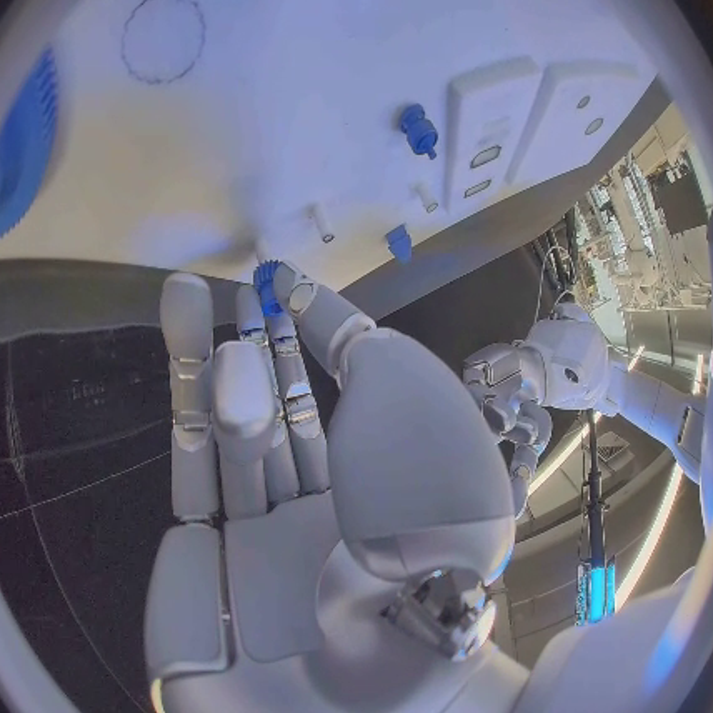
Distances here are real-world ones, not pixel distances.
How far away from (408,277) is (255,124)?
34.8 cm

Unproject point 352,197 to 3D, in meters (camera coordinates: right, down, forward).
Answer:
(-0.002, -0.080, 0.127)

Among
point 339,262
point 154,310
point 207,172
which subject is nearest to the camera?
point 207,172

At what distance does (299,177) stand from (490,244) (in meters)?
0.42

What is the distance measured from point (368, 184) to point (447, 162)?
55mm

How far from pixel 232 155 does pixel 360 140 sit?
2.30 inches

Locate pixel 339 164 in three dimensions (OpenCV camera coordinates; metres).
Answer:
(-0.008, -0.078, 0.098)

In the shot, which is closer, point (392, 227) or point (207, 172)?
point (207, 172)

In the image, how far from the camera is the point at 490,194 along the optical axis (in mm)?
166

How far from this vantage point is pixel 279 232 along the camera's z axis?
5.00 inches

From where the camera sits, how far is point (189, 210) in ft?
0.25

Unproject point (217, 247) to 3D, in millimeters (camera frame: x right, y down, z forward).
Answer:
(-80, -51, 108)

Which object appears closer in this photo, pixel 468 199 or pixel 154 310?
pixel 154 310

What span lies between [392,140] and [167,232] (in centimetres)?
11.8

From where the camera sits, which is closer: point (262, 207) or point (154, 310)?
point (262, 207)

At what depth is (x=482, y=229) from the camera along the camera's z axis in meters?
0.28

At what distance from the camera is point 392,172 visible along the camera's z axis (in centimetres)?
11.8

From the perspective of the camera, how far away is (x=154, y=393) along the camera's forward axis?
0.43m

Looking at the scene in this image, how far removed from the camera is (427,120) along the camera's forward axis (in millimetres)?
79

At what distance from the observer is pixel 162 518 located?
1.209ft

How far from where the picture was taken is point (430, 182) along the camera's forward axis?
0.14 meters

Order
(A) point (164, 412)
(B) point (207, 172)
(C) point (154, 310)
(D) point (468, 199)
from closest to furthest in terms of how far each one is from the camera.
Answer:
(B) point (207, 172) < (C) point (154, 310) < (D) point (468, 199) < (A) point (164, 412)

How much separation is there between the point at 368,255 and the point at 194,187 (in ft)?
0.58
